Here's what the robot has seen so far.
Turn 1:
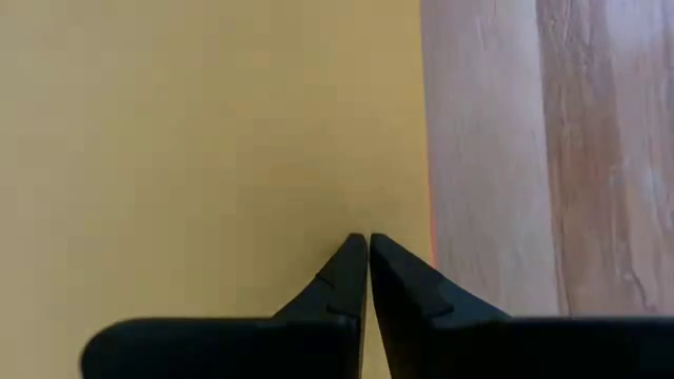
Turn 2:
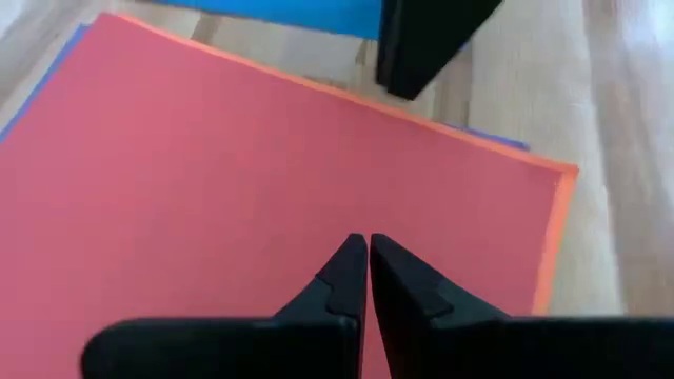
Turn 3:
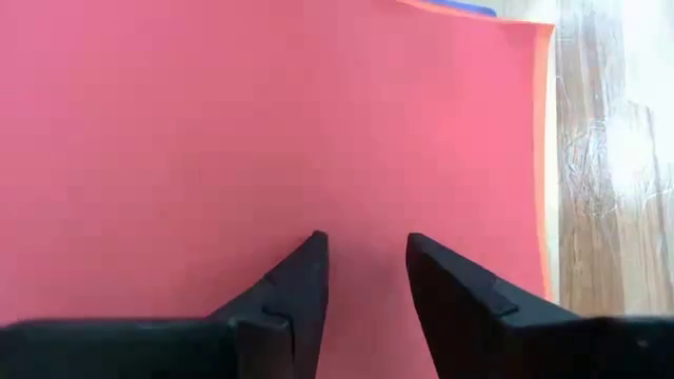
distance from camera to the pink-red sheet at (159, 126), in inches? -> About 4.0in.
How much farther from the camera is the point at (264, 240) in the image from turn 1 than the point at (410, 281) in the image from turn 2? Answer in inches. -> 1.2in.
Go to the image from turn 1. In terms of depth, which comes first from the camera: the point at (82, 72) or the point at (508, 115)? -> The point at (82, 72).
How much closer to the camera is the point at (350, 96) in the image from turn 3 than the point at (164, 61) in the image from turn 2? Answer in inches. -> 2.0in.
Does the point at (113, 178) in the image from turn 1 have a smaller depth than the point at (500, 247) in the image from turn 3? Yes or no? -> Yes.
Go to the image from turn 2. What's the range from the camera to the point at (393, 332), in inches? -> About 3.1in.
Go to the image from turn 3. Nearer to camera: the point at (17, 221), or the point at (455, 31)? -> The point at (17, 221).
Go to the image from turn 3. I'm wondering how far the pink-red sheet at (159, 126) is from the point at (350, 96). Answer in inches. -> About 2.5in.
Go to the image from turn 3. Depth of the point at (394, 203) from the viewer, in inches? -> About 4.6in.
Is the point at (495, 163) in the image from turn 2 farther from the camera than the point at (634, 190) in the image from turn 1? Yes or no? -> Yes.
